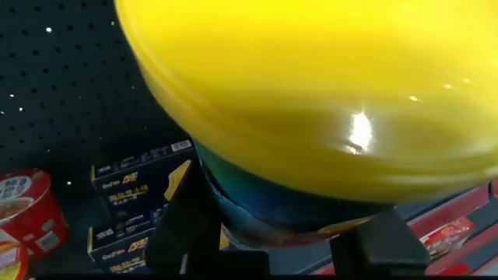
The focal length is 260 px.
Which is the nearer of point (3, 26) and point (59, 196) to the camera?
point (3, 26)

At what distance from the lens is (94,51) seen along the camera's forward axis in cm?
33.4

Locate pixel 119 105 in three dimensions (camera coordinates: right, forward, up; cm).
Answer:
(-20.1, 38.8, 6.1)

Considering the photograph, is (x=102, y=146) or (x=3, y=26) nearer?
(x=3, y=26)

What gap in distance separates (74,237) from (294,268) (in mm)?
336

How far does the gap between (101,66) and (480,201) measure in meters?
0.66

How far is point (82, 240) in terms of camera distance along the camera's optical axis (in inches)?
15.29

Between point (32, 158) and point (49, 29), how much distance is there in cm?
20.0

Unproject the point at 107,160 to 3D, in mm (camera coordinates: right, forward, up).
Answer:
(-244, 432, -27)

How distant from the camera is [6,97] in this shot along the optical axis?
1.083 ft

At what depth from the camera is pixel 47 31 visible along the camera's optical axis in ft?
1.00

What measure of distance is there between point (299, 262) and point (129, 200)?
0.26 metres

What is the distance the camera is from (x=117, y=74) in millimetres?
360

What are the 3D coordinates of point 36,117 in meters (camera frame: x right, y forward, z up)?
(-0.304, 0.356, 0.040)

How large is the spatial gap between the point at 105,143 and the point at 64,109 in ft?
0.25

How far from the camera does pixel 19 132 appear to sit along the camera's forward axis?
359 mm

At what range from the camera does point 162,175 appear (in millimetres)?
386

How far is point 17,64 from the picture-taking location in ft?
1.03

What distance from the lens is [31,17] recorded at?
0.960 ft

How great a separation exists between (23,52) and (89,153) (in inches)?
6.45
